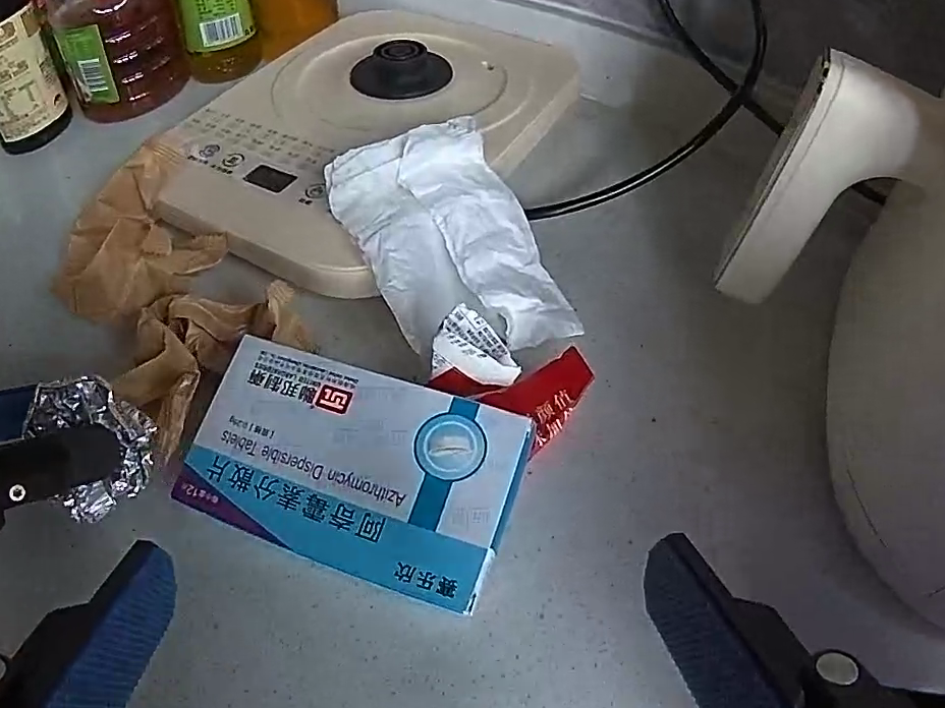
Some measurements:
> Is the blue-and-white medicine box at pixel x=368, y=473 narrower than a width of 6 inches?
a) Yes
b) No
a)
> In the wrist camera image, does the blue-and-white medicine box at pixel x=368, y=473 need to be moved right or left to be at the foil ball?
a) left
b) right
a)
> Consider the red packet. Is the blue-and-white medicine box at pixel x=368, y=473 to its right or its left in the image?
a) right
b) left
b)
> Taking the foil ball as reference, does the white wrapper lie to the right or left of it in the picture?
a) right
b) left
a)
